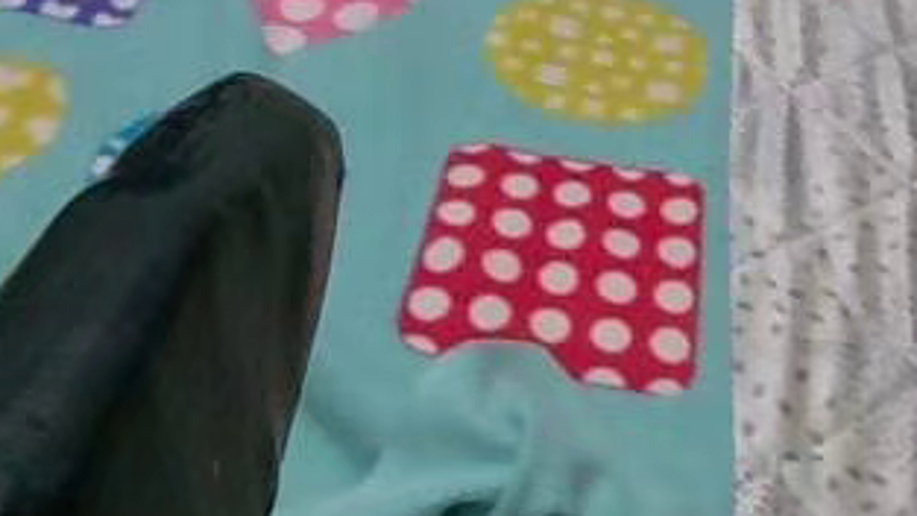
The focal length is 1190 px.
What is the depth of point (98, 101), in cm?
61.3
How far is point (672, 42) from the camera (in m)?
0.754
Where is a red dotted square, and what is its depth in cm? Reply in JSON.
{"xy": [566, 256], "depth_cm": 59.1}
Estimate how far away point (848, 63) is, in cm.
77.4
